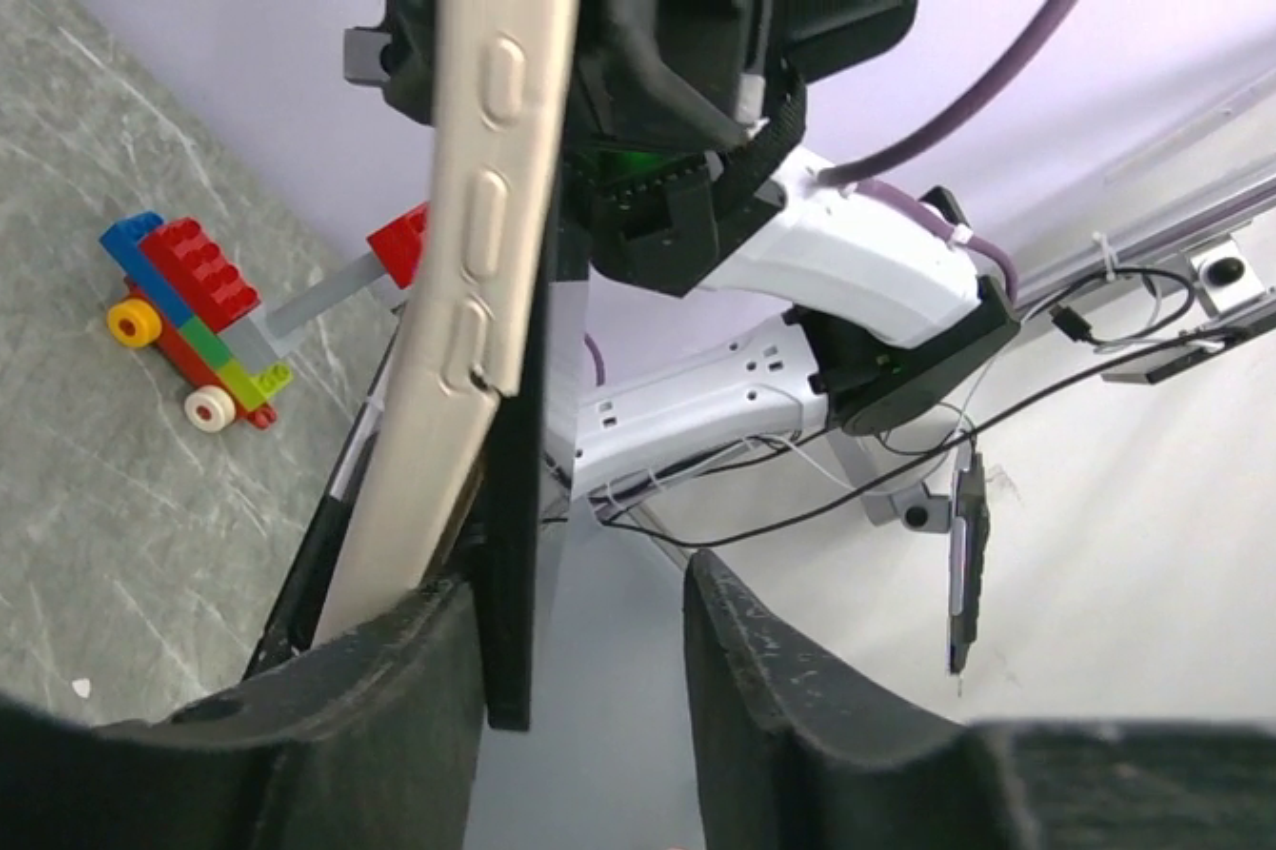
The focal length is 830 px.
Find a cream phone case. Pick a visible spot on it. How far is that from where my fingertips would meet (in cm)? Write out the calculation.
Where the fingertips would meet: at (588, 559), depth ≈ 14.9 cm
Cream phone case: at (503, 56), depth ≈ 9.5 cm
Ahead = object depth - fingertip depth = 9.5 - 14.9 = -5.4 cm
Right of the fingertips ≈ -0.8 cm
Down from the fingertips ≈ -6.5 cm
Total distance = sqrt(ahead^2 + right^2 + down^2) = sqrt((-5.4)^2 + (-0.8)^2 + (-6.5)^2) = 8.5 cm
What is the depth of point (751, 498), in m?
1.003
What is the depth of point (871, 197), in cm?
37.2
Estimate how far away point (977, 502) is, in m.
0.666
